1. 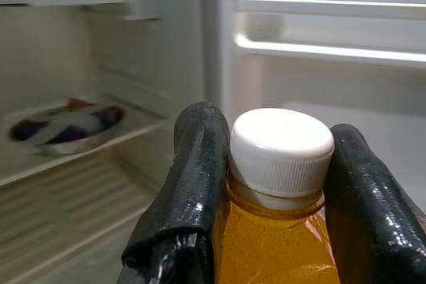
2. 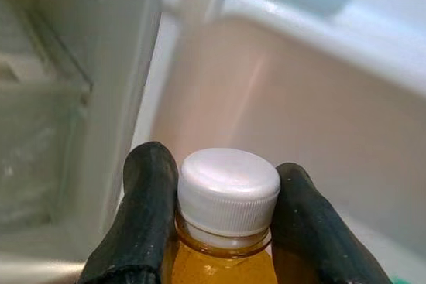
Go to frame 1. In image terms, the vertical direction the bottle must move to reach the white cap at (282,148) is up.
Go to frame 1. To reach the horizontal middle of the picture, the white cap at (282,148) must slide left.
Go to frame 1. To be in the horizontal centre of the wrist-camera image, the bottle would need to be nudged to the left.
